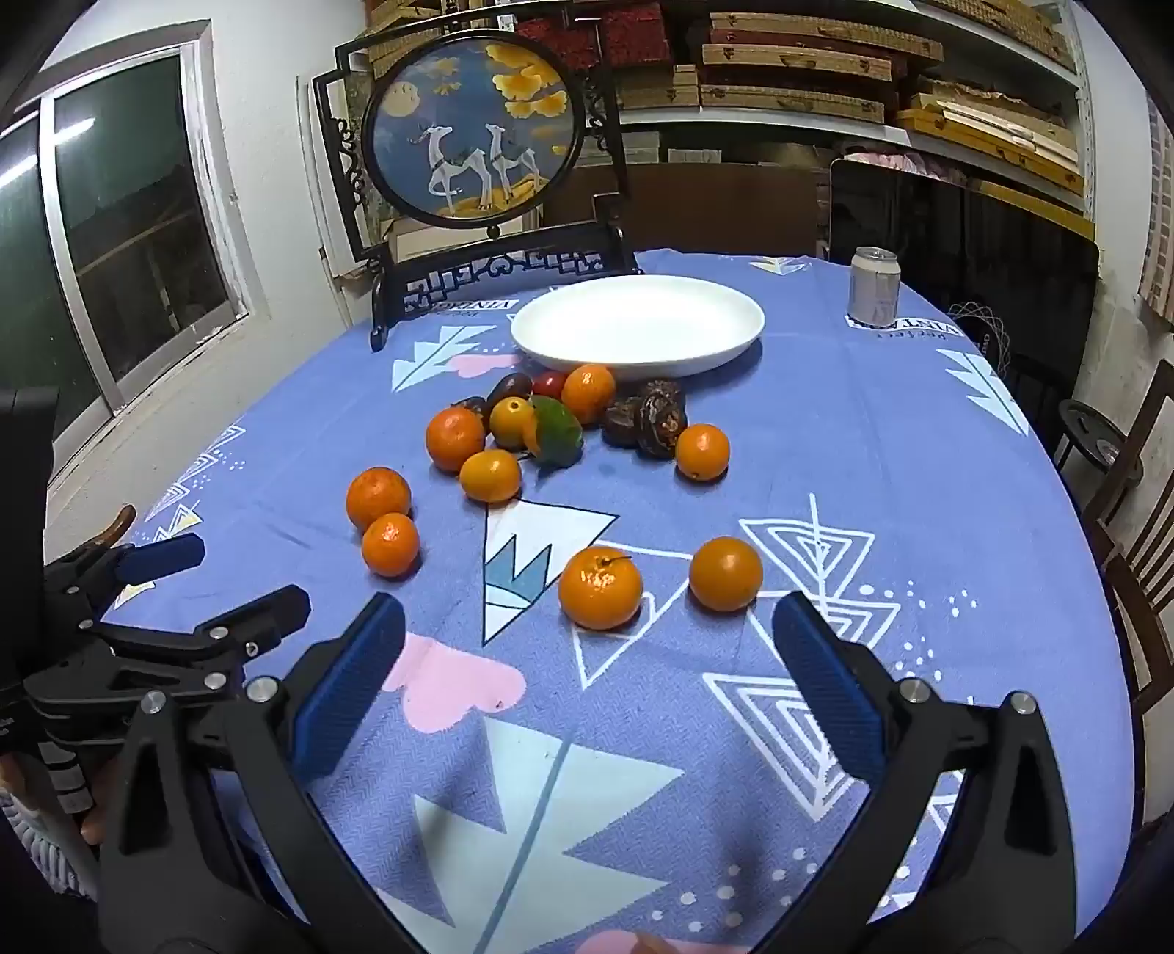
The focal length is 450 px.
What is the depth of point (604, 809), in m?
0.139
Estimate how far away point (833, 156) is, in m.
0.945
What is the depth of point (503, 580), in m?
0.244
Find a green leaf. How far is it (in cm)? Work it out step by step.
Position in the image: (558, 430)
Edges: (556, 468), (557, 399)
Size in pixels = √((557 - 556)² + (468 - 399)²) = 69 px
True size ≈ 4.6 cm
Distance from the camera = focal length × true size / size in pixels = 450 × 4.6 / 69 = 30.0 cm
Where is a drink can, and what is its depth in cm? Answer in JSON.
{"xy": [874, 287], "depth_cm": 41.6}
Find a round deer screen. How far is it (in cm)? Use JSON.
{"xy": [474, 133], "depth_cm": 47.3}
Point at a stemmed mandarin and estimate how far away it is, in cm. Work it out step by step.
Position in the image: (600, 588)
Edges: (558, 588), (643, 588)
Size in pixels = 643 - 558 = 85 px
True size ≈ 3.9 cm
Distance from the camera = focal length × true size / size in pixels = 450 × 3.9 / 85 = 20.6 cm
